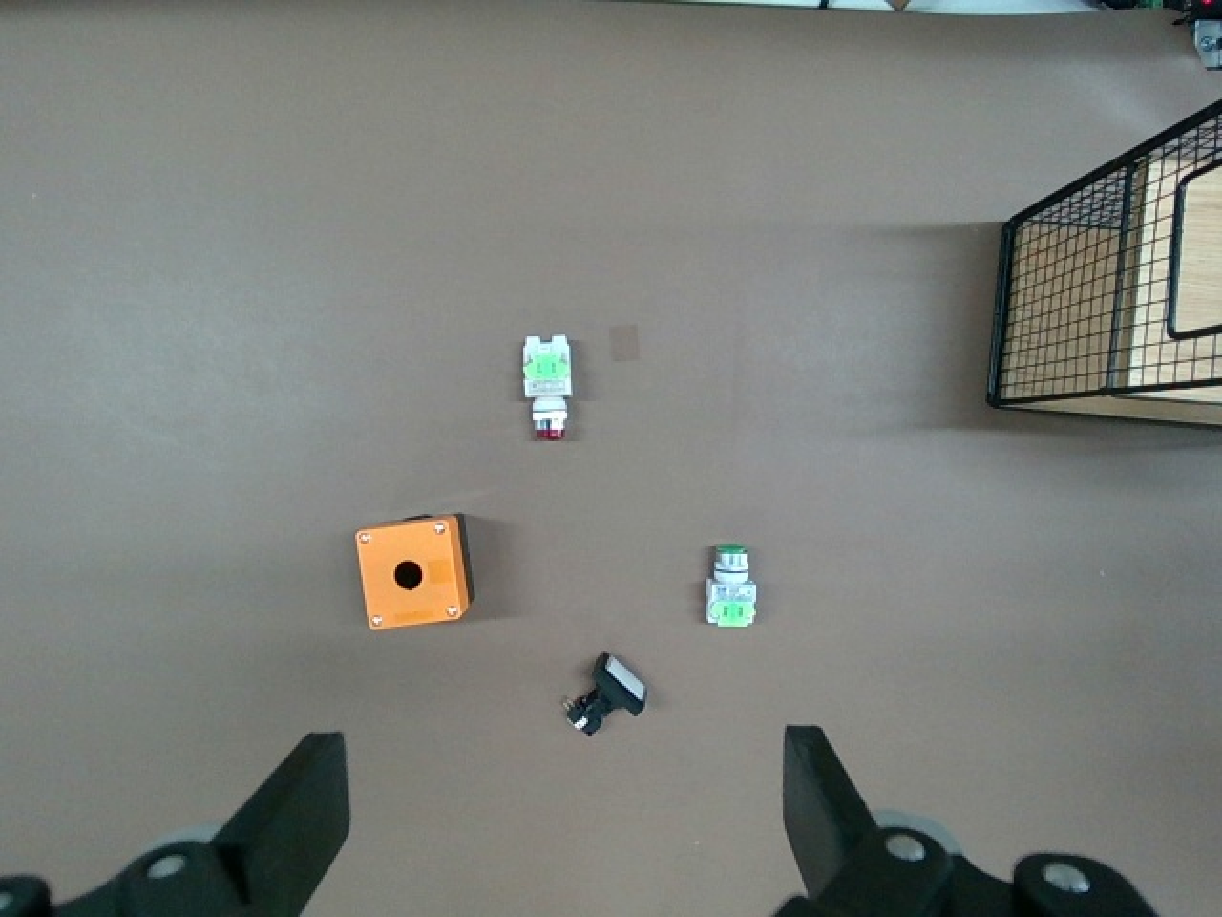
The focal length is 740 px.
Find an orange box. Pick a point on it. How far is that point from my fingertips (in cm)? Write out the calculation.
Where the fingertips would meet: pixel (570, 746), depth ~ 16.4 cm
Orange box: pixel (413, 558), depth ~ 56.1 cm
Ahead = object depth - fingertip depth = 56.1 - 16.4 = 39.7 cm
Right of the fingertips ~ -14.4 cm
Down from the fingertips ~ 0.8 cm
Distance = sqrt(ahead**2 + right**2 + down**2) = sqrt(39.7**2 + (-14.4)**2 + 0.8**2) = 42.2 cm
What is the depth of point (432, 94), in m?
0.605
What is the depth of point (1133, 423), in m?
0.625
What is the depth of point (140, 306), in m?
0.609
